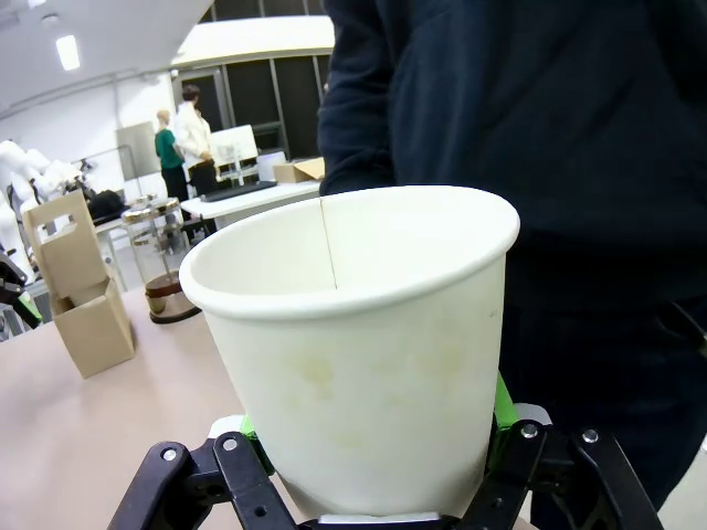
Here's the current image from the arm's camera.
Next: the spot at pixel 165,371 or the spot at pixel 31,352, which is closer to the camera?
The spot at pixel 165,371.
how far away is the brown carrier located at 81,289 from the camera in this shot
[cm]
48.2 centimetres.
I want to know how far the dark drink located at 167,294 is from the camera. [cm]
54.5 centimetres.
